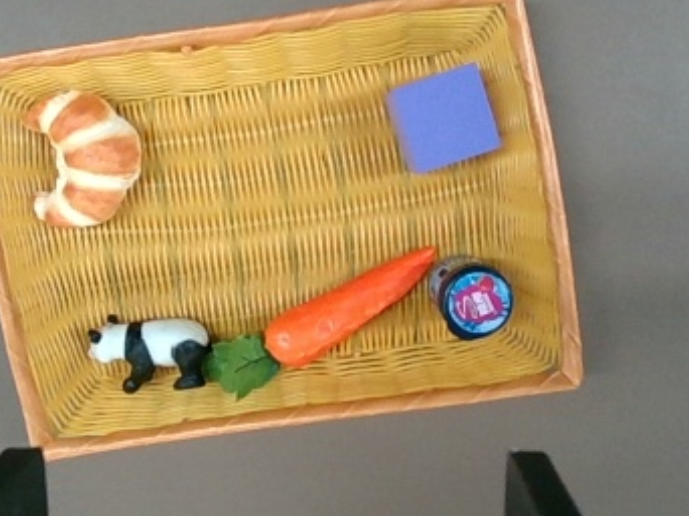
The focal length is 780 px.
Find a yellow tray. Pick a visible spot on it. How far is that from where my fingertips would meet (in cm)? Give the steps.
Where the fingertips would meet: pixel (275, 497), depth ≈ 16.4 cm
Yellow tray: pixel (281, 194), depth ≈ 59.6 cm
Ahead = object depth - fingertip depth = 59.6 - 16.4 = 43.2 cm
Right of the fingertips ≈ -2.3 cm
Down from the fingertips ≈ -6.8 cm
Total distance = √(ahead² + right² + down²) = √(43.2² + (-2.3)² + (-6.8)²) = 43.8 cm
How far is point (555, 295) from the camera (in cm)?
54.5
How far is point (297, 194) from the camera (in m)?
0.596
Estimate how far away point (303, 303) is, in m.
0.593
